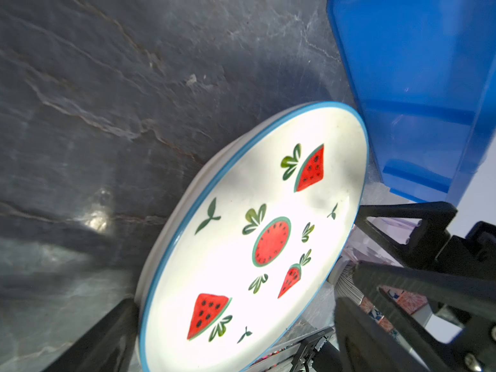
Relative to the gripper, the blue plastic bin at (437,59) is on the right.
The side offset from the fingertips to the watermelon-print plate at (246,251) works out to 1.1 centimetres to the right.
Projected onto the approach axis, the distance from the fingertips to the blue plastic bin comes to 8.3 centimetres.
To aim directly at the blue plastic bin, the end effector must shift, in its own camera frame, up.
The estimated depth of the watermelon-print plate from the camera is 14.5 centimetres.
